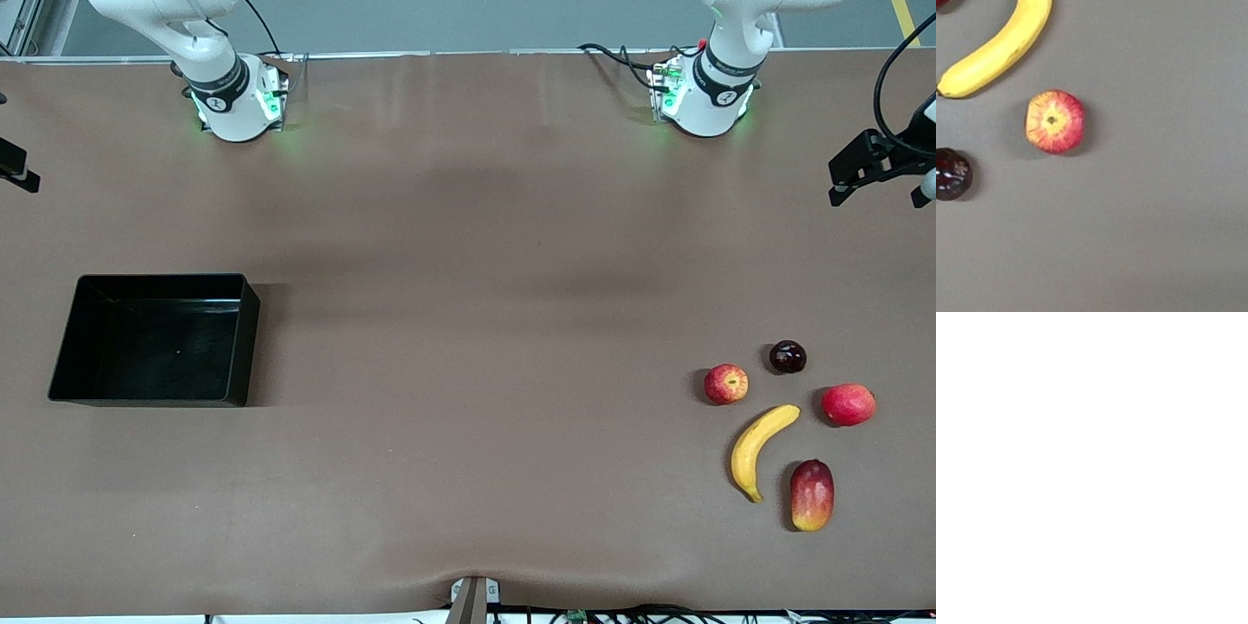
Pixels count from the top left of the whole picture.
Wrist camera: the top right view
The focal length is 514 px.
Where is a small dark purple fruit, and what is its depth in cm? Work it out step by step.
Location: (945, 175)
Opposite edges: (945, 148), (945, 200)
Span in the image = 200 - 148 = 52 px
Physical span ~ 5.8 cm
Depth = focal length * physical span / span in the image = 514 * 5.8 / 52 = 57.3 cm
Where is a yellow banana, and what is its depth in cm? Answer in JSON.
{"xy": [1002, 30], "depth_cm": 57.1}
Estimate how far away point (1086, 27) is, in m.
0.60
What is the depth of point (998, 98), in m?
0.61
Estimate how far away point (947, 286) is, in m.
0.64
